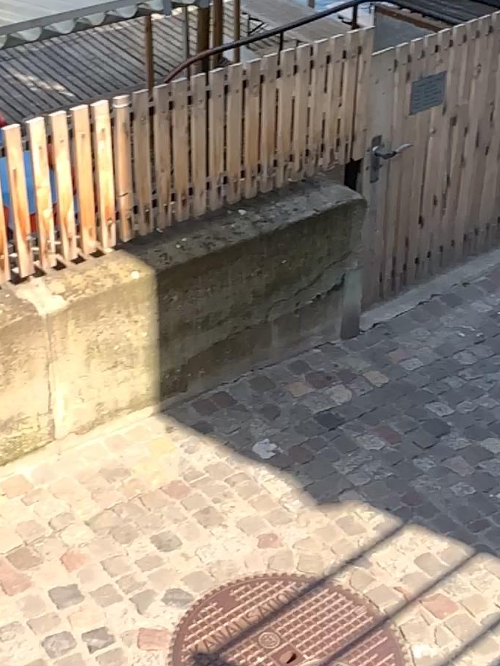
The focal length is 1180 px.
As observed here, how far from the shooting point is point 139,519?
4.07m

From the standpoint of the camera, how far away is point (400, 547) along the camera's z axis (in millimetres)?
4021

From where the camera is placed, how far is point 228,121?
14.1 feet

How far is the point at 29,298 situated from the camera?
392 cm

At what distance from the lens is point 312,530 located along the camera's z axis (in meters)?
4.08

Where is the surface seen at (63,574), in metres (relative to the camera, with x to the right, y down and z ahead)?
(-0.61, 0.79, 3.83)

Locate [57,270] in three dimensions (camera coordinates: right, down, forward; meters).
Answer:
(-0.65, -0.21, 3.99)

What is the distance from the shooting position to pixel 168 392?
461cm

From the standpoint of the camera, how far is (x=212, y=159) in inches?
169

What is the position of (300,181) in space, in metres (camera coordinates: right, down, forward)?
(0.20, -0.59, 4.60)

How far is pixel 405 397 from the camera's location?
4.79 m

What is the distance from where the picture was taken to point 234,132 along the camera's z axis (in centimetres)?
433
